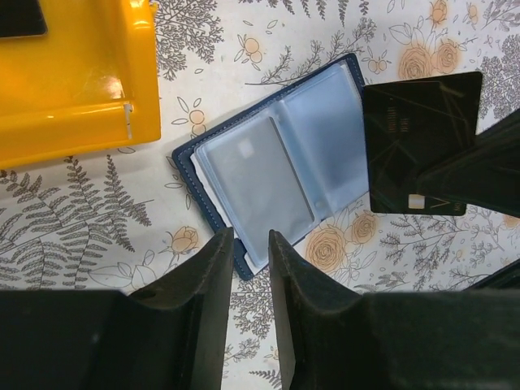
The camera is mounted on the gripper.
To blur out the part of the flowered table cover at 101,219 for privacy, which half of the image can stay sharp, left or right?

right

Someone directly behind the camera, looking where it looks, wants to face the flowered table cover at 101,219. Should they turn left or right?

left

